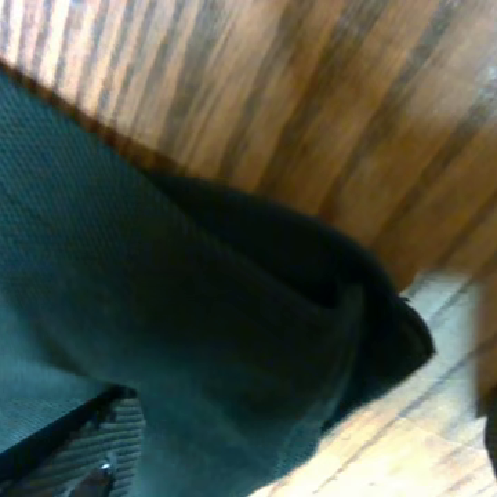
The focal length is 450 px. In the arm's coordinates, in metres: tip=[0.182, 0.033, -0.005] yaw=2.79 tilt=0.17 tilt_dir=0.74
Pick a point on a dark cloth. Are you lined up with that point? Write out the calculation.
Dark cloth: pixel (83, 276)
Going straight down, the gripper lands at: (312, 411)
Error right in the image ≈ -0.041 m
Error up in the image ≈ 0.032 m
Image right, in the arm's axes = (cos(yaw), sin(yaw)) = (cos(2.79), sin(2.79)) = (-0.939, 0.344)
Image up, in the arm's axes = (-sin(yaw), cos(yaw)) = (-0.344, -0.939)
Move = error right × image right + error up × image up = -0.041 × (-0.939, 0.344) + 0.032 × (-0.344, -0.939) = (0.027, -0.044) m
New position = tip + move = (0.182, 0.033) + (0.027, -0.044) = (0.209, -0.011) m
Distance to move = √(0.027² + (-0.044)²) = 0.052 m
Lined up (within 0.02 m)? 0.052 ≥ 0.02, so no
